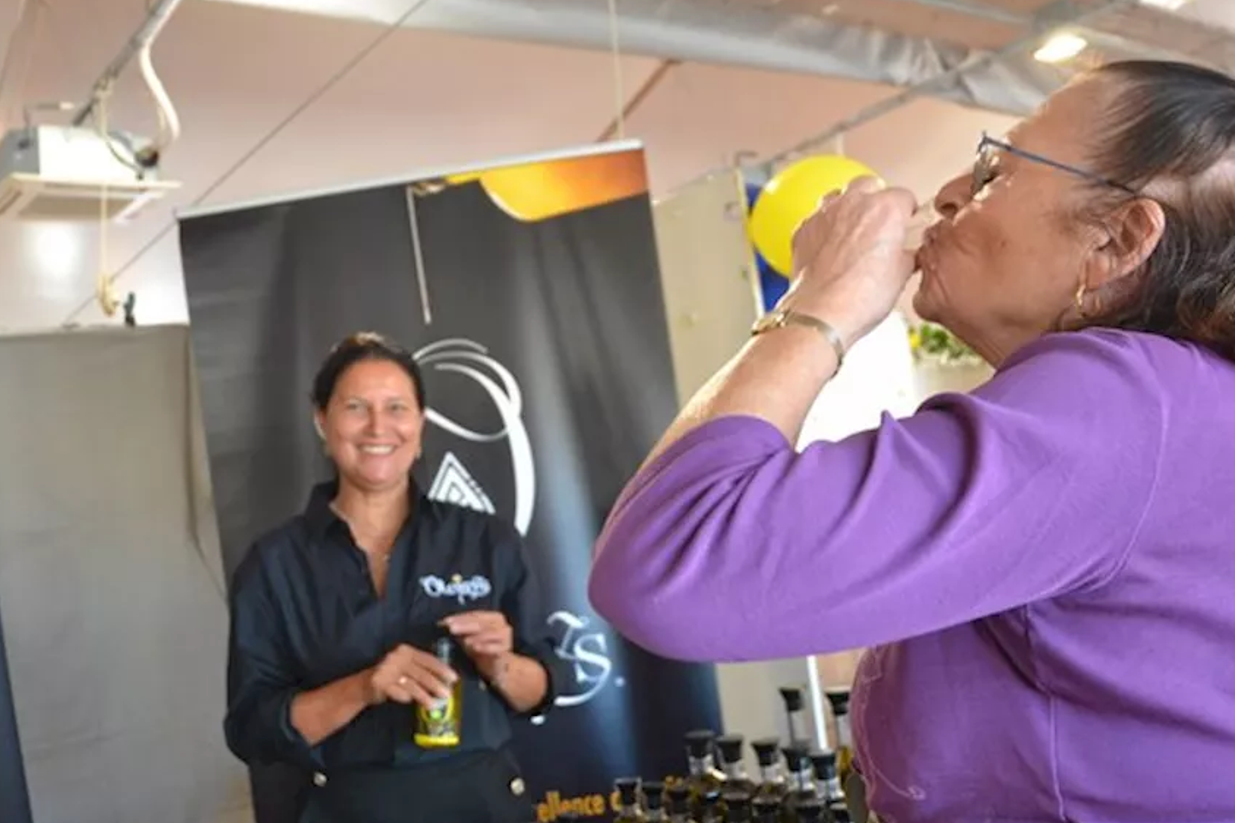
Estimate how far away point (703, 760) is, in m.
1.93
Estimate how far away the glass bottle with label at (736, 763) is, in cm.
188.3
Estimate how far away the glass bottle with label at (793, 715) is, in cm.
205.3
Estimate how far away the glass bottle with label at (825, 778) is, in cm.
169.4
